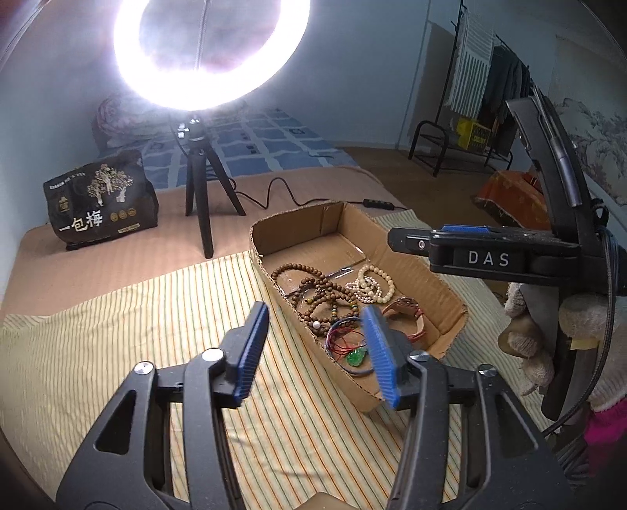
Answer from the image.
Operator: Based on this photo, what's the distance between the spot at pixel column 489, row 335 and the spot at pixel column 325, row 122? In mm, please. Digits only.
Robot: 1754
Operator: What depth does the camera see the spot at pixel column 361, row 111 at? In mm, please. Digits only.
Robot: 1686
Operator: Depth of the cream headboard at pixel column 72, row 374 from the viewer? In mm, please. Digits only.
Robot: Not in view
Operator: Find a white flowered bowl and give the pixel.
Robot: Not in the image
